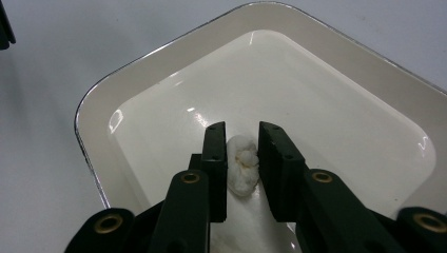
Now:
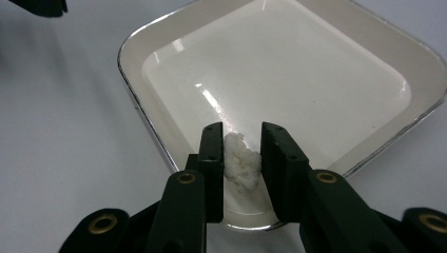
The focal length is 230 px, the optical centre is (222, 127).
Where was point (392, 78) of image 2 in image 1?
[408, 130]
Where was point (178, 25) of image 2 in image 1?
[151, 70]
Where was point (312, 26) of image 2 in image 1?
[307, 65]
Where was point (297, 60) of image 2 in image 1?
[293, 109]
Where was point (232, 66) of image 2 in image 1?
[215, 120]
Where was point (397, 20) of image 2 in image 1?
[402, 55]
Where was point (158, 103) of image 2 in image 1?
[126, 173]
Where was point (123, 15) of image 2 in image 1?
[90, 56]
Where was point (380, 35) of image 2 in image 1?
[388, 78]
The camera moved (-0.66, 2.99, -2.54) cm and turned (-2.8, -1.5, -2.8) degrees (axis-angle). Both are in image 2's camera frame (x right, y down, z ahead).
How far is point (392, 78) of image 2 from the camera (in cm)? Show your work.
Match in image 1: (408, 130)
Lens distortion: small
With the camera's turn undone = (408, 130) rotated by (2.8, 1.5, 2.8) degrees = (418, 128)
Disparity in y = 128 - 78 = 50 px
Pixels from centre = 128 - 127 = 1 px
Depth = (focal length * move down - pixels from centre * move ahead) / disparity = (230 * 2.99 - 1 * (-2.54)) / 50 = (687.7 - (-2.54)) / 50 = 690.24 / 50 = 13.8 cm
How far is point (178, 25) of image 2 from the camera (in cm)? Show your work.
Match in image 1: (151, 70)
Lens distortion: small
With the camera's turn undone = (151, 70) rotated by (2.8, 1.5, 2.8) degrees = (160, 55)
Disparity in y = 55 - 25 = 30 px
Pixels from centre = 55 - 127 = -72 px
Depth = (focal length * move down - pixels from centre * move ahead) / disparity = (230 * 2.99 - (-72) * (-2.54)) / 30 = (687.7 - 182.88) / 30 = 504.82 / 30 = 16.8 cm
